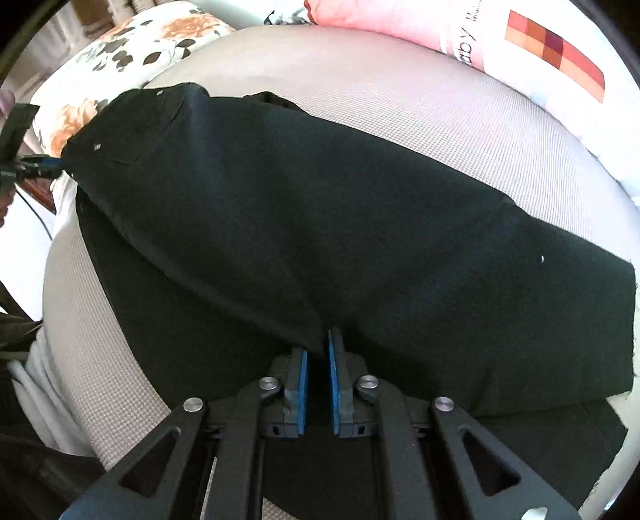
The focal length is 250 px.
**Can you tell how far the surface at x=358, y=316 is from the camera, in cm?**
12.4

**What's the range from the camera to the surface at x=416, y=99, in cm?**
19.0

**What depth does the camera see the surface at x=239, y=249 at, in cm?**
14.7

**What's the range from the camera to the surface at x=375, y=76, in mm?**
211

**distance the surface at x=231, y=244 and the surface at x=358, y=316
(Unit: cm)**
8.8

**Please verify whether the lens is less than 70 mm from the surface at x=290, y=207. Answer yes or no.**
no

